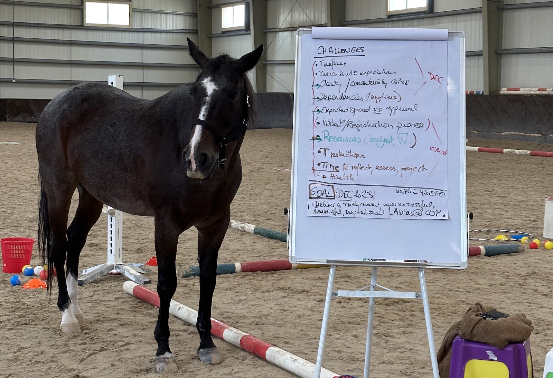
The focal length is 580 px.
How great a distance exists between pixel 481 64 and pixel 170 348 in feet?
43.9

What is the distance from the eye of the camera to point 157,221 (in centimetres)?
307

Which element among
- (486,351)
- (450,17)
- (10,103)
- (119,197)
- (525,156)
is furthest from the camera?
(10,103)

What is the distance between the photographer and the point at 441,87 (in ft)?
8.35

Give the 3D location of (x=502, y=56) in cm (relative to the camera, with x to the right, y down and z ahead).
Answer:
(557, -327, 1430)

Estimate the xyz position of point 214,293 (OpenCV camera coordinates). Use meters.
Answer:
(-0.46, 0.77, 4.29)

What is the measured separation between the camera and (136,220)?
22.5ft

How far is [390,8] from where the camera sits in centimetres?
1656

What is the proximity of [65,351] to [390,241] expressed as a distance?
6.26 ft

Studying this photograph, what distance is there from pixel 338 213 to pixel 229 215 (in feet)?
2.85

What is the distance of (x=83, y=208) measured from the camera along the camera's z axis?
12.9 feet

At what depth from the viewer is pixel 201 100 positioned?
278 centimetres

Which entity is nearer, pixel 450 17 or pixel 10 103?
pixel 450 17

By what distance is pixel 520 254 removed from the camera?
5328mm

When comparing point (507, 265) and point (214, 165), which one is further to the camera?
point (507, 265)

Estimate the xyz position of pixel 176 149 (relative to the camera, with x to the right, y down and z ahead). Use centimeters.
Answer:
(-52, -21, 305)

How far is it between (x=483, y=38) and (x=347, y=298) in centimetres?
1180

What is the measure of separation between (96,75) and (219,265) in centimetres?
1827

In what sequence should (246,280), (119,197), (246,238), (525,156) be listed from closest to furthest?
(119,197) → (246,280) → (246,238) → (525,156)

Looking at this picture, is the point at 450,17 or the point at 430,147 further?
the point at 450,17

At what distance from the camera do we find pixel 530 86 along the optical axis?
1374cm

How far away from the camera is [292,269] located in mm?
4875

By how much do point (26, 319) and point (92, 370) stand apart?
96 cm
